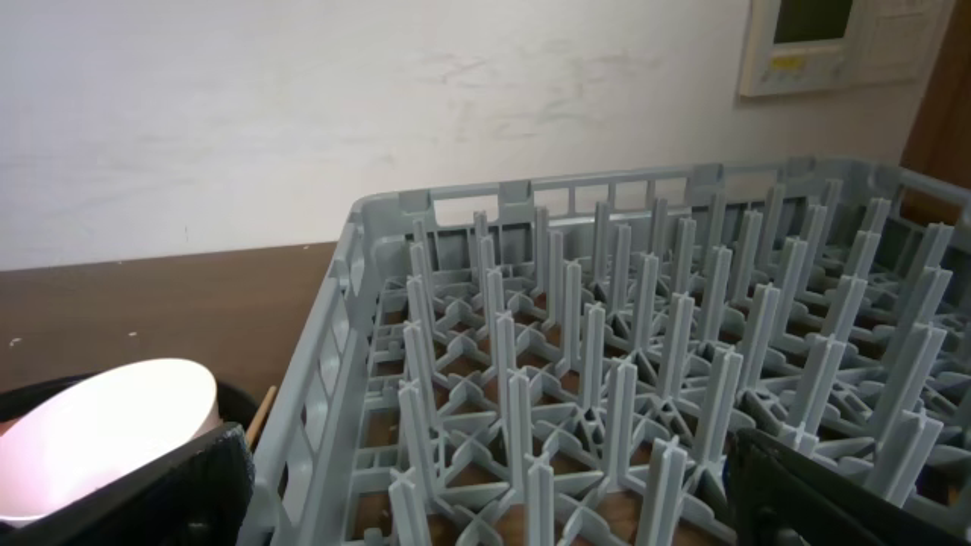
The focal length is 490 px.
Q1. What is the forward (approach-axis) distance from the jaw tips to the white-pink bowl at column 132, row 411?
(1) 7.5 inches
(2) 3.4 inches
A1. 1

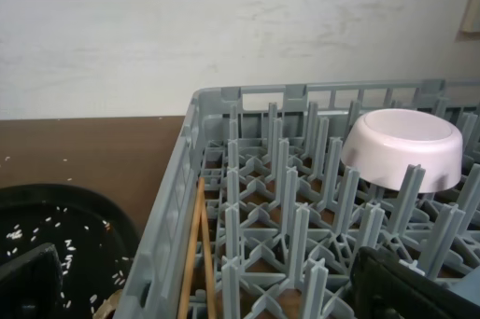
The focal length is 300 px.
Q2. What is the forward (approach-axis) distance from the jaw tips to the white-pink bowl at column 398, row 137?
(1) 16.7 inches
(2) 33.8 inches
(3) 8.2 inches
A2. 3

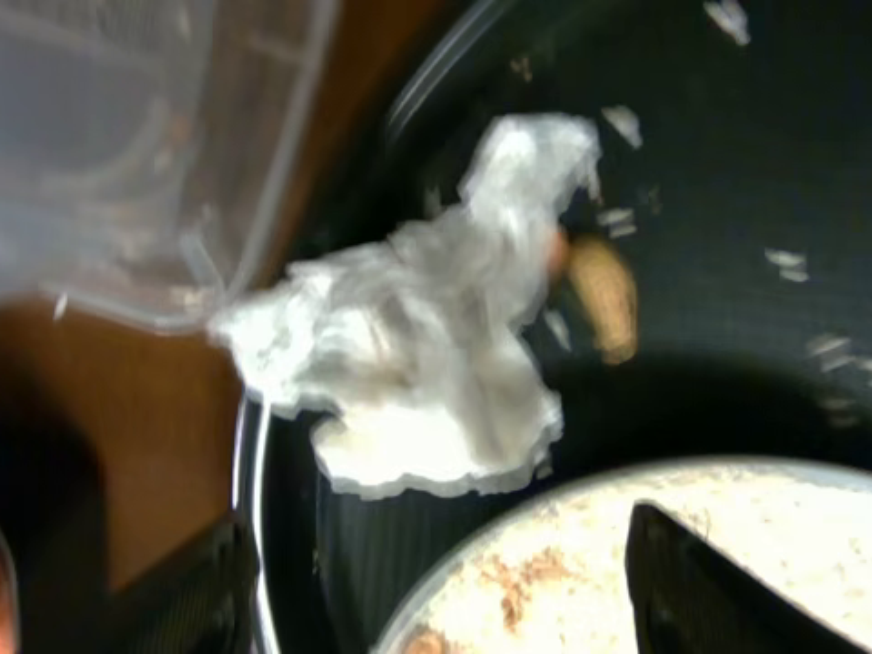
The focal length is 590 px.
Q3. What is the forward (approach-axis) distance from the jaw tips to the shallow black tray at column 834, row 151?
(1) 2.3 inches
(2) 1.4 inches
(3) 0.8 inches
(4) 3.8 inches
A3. 1

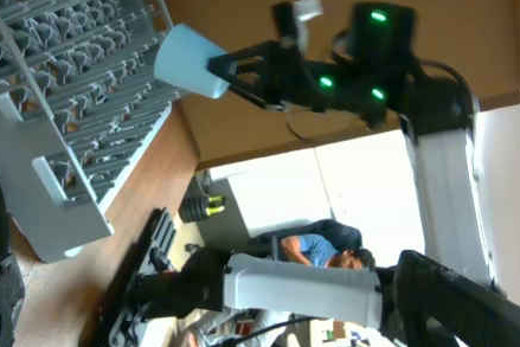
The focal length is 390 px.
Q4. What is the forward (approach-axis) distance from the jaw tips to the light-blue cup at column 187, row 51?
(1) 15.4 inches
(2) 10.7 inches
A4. 1

